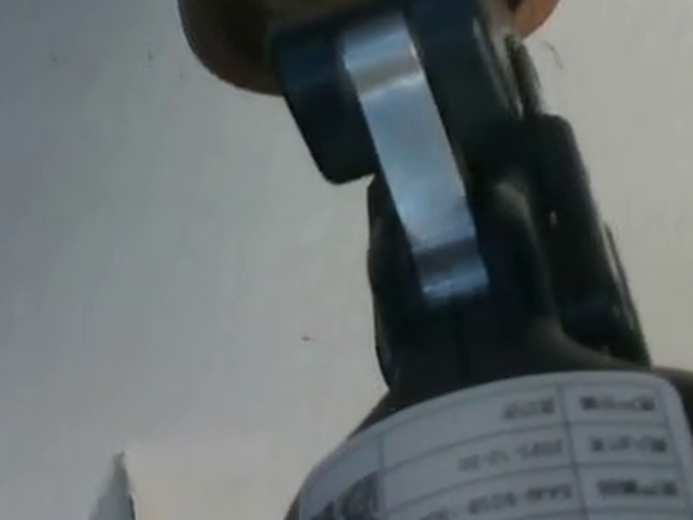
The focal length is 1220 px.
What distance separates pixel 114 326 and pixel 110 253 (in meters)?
0.040

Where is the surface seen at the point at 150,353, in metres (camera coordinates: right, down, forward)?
(-0.083, 0.039, 0.519)

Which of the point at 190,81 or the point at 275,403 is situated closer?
the point at 190,81

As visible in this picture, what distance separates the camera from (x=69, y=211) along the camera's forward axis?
18.15 inches

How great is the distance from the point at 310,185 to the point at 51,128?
0.333 feet

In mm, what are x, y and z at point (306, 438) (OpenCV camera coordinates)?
(-19, 83, 575)

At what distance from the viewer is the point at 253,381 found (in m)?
0.543

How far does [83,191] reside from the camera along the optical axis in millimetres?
456

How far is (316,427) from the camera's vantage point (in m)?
0.572

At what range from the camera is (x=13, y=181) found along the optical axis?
0.446 meters

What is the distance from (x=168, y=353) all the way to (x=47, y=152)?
0.117 meters

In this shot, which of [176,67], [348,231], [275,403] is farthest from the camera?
[275,403]

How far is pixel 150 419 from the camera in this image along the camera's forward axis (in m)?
0.546

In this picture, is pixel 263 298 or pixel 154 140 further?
pixel 263 298

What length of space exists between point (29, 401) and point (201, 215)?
12.1 cm

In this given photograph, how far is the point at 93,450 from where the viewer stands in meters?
0.552

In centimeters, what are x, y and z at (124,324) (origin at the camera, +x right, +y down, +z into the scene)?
(-9.2, 2.7, 50.5)

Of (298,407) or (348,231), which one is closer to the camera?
(348,231)

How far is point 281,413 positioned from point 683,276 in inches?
7.45

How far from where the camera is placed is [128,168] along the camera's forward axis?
452 mm

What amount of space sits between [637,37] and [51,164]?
8.70 inches

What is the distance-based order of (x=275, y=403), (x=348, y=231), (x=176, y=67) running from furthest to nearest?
(x=275, y=403), (x=348, y=231), (x=176, y=67)

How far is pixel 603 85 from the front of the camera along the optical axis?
0.470 m
